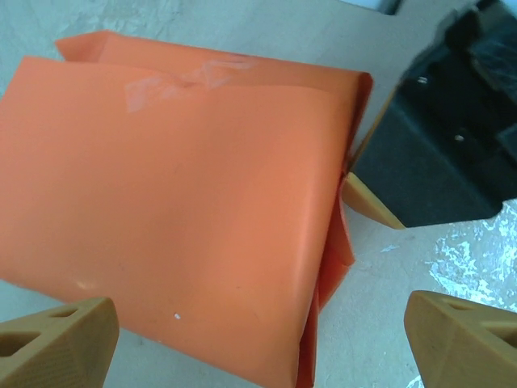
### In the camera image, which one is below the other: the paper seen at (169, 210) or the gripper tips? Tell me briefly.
The gripper tips appear below the paper seen at (169, 210) in the camera image.

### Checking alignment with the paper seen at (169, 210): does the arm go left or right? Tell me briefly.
Looks like left.

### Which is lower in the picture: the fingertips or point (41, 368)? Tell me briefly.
Point (41, 368) is lower in the picture.

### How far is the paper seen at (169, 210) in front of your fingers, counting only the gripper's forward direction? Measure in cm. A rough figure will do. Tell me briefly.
Approx. 6 cm.

